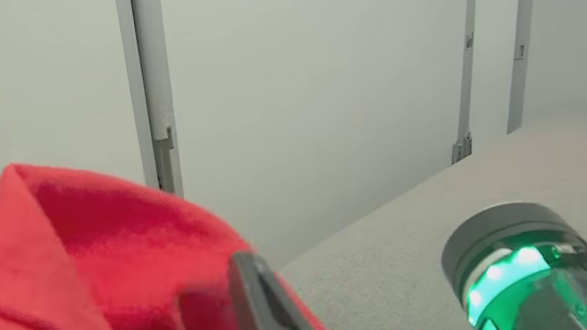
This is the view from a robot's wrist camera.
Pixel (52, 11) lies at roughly 62 cm from the camera.
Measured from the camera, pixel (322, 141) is 115 cm away.
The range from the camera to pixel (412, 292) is 59 cm.
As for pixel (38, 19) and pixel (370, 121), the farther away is pixel (370, 121).
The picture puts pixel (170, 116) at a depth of 80 cm.
